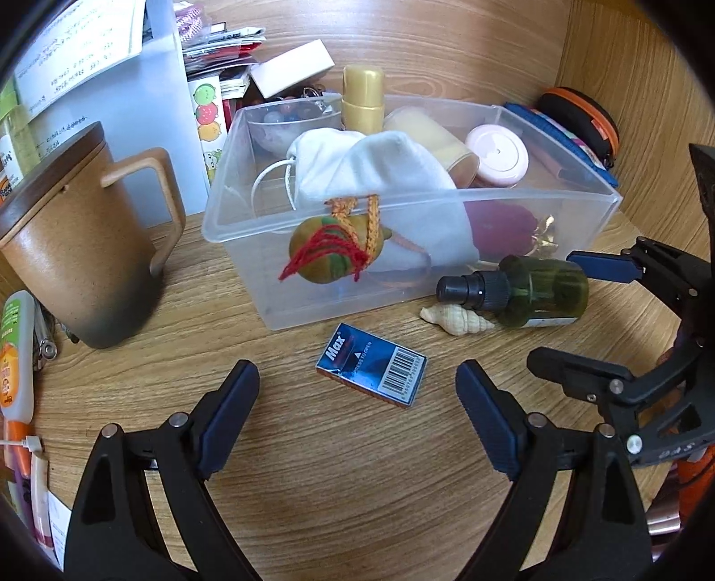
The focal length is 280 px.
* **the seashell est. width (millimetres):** 15
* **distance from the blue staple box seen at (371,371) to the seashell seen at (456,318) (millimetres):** 52
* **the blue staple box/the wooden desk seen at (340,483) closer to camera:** wooden desk
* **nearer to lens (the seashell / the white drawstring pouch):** white drawstring pouch
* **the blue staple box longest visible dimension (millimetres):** 48
